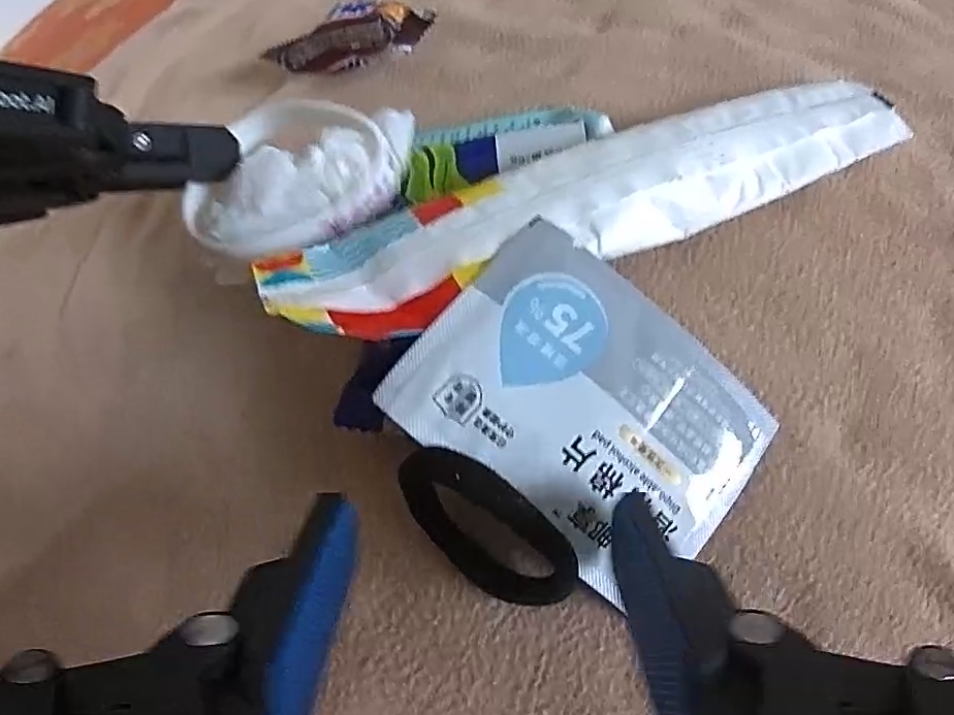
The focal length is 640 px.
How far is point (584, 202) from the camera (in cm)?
15.2
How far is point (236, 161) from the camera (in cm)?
18.8
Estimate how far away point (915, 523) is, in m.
0.120
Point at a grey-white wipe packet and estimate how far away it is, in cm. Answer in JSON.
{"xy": [549, 372], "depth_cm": 13.5}
